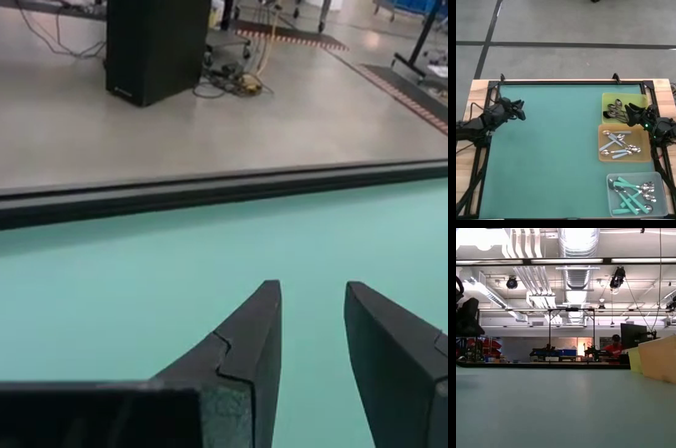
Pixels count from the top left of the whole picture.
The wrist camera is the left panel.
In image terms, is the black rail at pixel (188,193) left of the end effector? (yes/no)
Yes
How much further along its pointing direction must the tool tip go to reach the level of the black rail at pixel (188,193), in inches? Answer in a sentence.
Looking down the gripper's axis, the fingertips are behind the black rail at pixel (188,193) by 7.3 in.
